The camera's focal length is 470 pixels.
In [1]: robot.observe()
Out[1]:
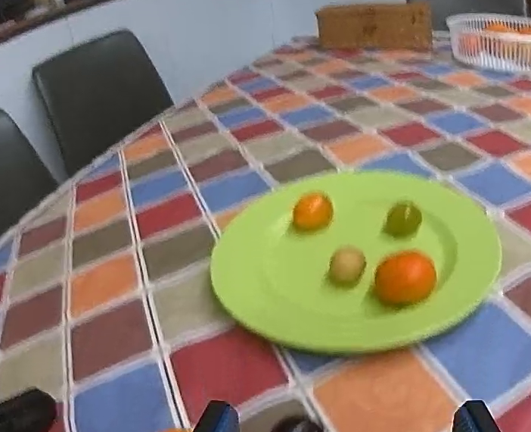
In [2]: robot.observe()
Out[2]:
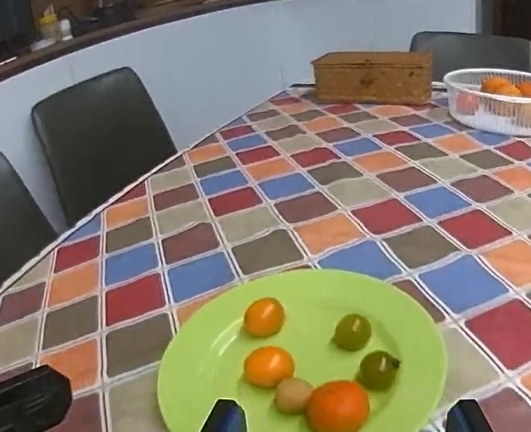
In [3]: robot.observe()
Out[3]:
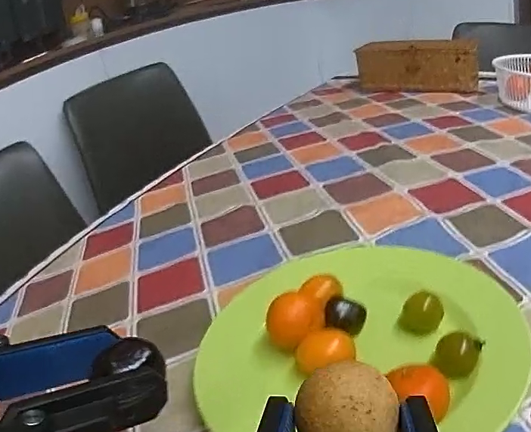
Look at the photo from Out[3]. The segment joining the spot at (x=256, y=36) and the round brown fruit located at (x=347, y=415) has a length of 1.712 meters.
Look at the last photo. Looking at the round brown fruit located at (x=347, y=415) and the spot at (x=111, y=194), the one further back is the spot at (x=111, y=194).
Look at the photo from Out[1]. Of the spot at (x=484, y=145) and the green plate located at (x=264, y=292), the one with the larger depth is the spot at (x=484, y=145).
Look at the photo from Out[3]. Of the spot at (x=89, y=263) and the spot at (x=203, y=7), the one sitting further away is the spot at (x=203, y=7).
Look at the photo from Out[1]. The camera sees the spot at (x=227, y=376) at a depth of 0.280 meters.
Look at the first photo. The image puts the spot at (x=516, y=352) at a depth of 0.247 meters.
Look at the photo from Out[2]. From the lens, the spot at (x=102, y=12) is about 1.583 meters away.
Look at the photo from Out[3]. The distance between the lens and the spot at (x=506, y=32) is 1.087 meters.
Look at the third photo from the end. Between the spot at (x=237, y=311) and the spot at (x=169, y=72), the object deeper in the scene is the spot at (x=169, y=72).
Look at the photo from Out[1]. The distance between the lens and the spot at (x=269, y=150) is 0.567 meters.
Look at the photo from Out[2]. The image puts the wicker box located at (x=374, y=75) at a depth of 0.945 meters.
